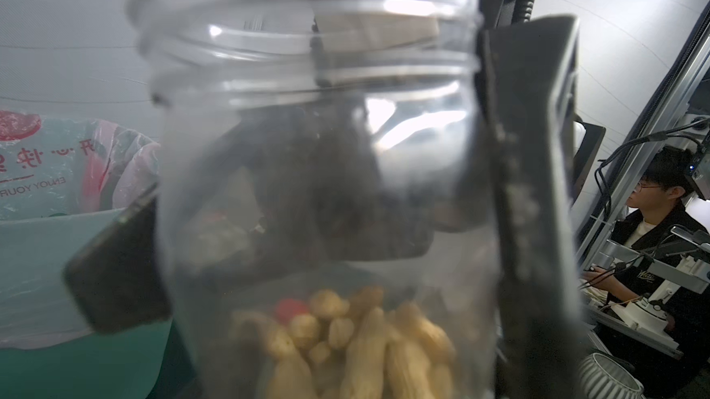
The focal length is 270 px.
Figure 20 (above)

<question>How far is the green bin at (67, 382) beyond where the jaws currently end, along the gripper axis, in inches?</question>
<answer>roughly 2.6 in</answer>
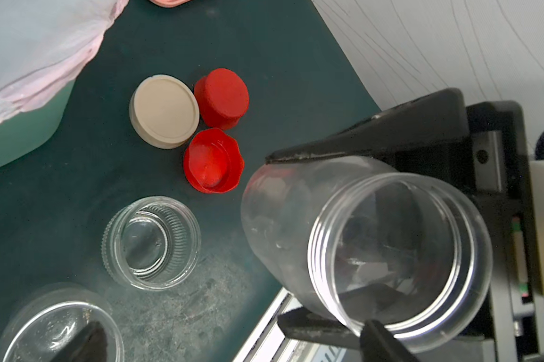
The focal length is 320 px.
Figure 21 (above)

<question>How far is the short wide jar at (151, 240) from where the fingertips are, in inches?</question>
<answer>roughly 10.1 in</answer>
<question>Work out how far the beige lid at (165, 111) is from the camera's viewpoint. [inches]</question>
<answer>roughly 14.2 in</answer>
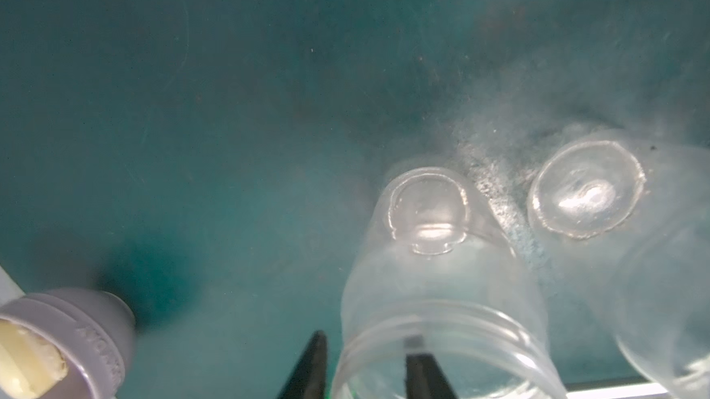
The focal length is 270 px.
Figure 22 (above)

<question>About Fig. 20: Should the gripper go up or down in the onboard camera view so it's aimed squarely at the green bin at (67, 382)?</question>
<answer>down</answer>
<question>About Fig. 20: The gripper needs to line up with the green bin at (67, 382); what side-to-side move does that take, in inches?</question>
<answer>9.2 in to the left</answer>
